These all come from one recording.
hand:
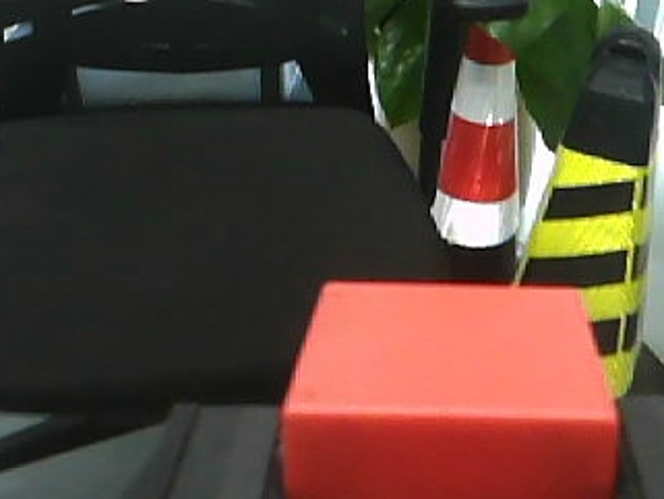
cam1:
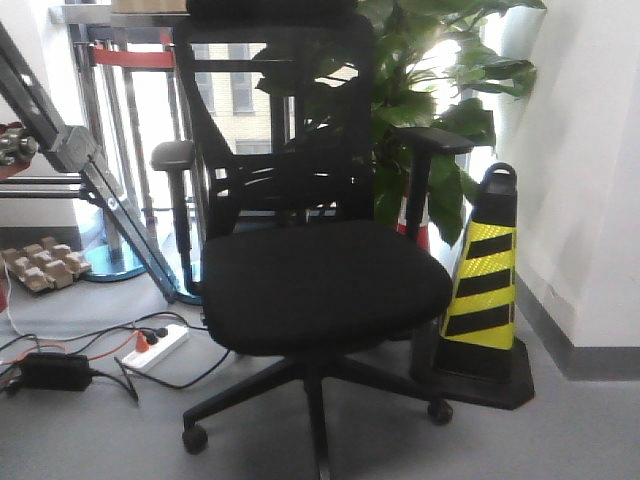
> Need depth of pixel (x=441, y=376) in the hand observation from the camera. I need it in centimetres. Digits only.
9.9
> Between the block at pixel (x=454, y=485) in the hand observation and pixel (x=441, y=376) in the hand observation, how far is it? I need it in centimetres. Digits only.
1.0
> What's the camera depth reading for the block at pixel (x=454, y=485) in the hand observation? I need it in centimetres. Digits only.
9.7
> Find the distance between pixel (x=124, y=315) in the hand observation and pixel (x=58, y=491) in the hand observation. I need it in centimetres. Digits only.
53.6
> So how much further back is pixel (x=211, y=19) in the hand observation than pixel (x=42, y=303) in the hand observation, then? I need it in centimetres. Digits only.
28.2
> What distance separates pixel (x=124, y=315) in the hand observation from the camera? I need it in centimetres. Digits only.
93.5
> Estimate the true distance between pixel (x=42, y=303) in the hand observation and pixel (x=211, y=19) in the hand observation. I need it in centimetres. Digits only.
44.3
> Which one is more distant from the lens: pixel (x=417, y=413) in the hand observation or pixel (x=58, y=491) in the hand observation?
pixel (x=58, y=491) in the hand observation
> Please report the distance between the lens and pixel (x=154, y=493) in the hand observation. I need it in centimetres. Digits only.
9.1
